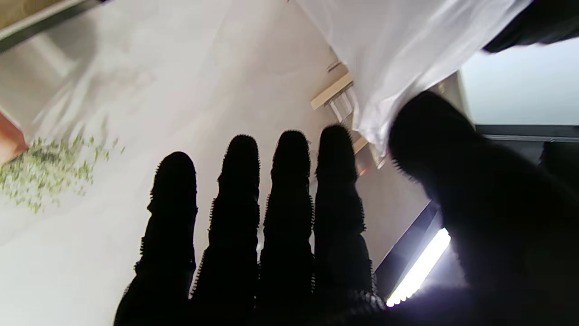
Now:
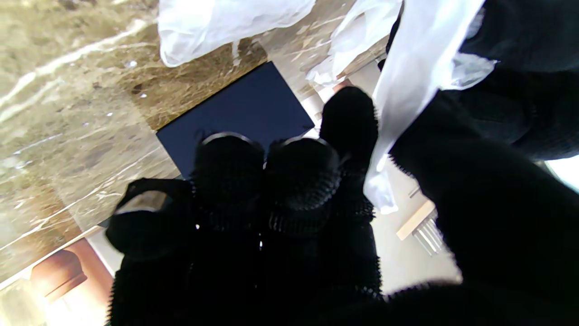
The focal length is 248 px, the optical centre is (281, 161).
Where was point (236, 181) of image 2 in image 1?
moved
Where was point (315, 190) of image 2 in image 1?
moved
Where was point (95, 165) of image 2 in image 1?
out of view
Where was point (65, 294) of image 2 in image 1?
out of view
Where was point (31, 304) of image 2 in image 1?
out of view
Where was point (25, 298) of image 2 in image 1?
out of view
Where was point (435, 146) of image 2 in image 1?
on the gripper
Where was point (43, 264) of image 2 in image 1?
out of view
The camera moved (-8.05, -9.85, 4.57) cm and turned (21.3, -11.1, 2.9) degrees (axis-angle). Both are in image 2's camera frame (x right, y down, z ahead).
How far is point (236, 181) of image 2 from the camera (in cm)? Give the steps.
Match in image 1: it moved, so can't triangulate
Depth by eye: about 7.8 cm
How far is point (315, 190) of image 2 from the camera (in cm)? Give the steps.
Match in image 1: it moved, so can't triangulate
Depth by eye: about 7.2 cm
